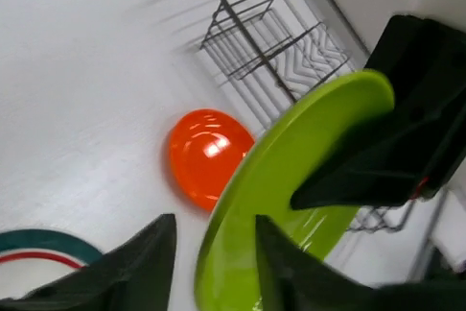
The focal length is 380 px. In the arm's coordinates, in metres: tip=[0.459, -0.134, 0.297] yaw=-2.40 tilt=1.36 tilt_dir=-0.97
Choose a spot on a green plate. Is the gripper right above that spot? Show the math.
Green plate: pixel (304, 137)
Going straight down, the gripper lands at: (212, 221)
Offset right in the picture: about 0.042 m
Offset up in the picture: about 0.044 m
Picture right, in the arm's axes = (cos(yaw), sin(yaw)) = (cos(-2.40), sin(-2.40)) = (-0.737, -0.675)
Picture up, in the arm's axes = (-sin(yaw), cos(yaw)) = (0.675, -0.737)
Move = offset right * picture right + offset up * picture up = 0.042 * (-0.737, -0.675) + 0.044 * (0.675, -0.737) = (-0.001, -0.061) m
Target = tip + move = (0.459, -0.134) + (-0.001, -0.061) = (0.458, -0.195) m
Length of the move = sqrt((-0.001)^2 + (-0.061)^2) = 0.061 m
Lined up (within 0.02 m)? 0.061 >= 0.02, so no
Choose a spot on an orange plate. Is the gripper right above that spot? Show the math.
Orange plate: pixel (208, 142)
Going straight down, the gripper lands at: (212, 221)
Offset right in the picture: about 0.143 m
Offset up in the picture: about 0.212 m
Picture right, in the arm's axes = (cos(yaw), sin(yaw)) = (cos(-2.40), sin(-2.40)) = (-0.737, -0.675)
Picture up, in the arm's axes = (-sin(yaw), cos(yaw)) = (0.675, -0.737)
Move = offset right * picture right + offset up * picture up = 0.143 * (-0.737, -0.675) + 0.212 * (0.675, -0.737) = (0.038, -0.253) m
Target = tip + move = (0.459, -0.134) + (0.038, -0.253) = (0.497, -0.387) m
Length of the move = sqrt(0.038^2 + (-0.253)^2) = 0.256 m
Lined up (within 0.02 m)? 0.256 >= 0.02, so no
